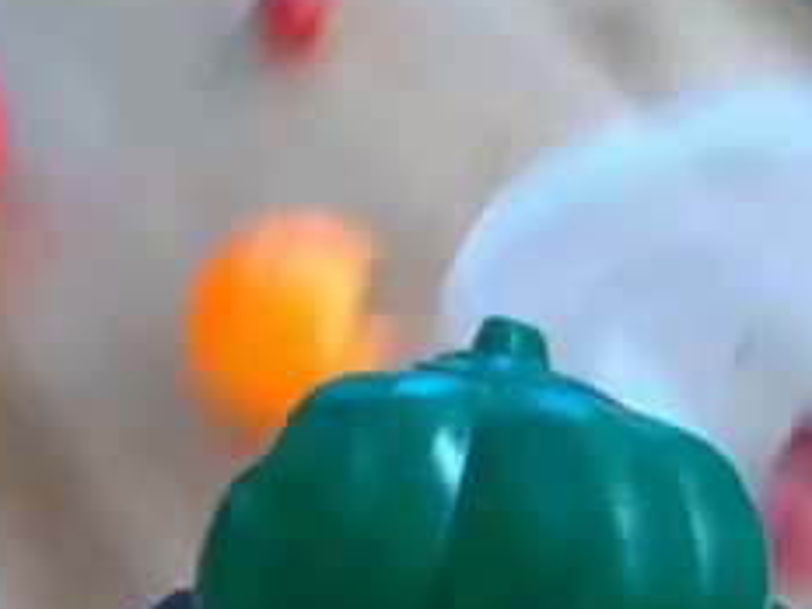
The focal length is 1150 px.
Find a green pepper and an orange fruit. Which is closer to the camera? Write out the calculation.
Green pepper: at (488, 561), depth ≈ 7.9 cm
Orange fruit: at (285, 334), depth ≈ 29.7 cm
Depths: 7.9 < 29.7
Closer to the camera: green pepper
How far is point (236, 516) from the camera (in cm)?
8.7
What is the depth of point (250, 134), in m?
0.384
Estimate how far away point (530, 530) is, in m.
0.079
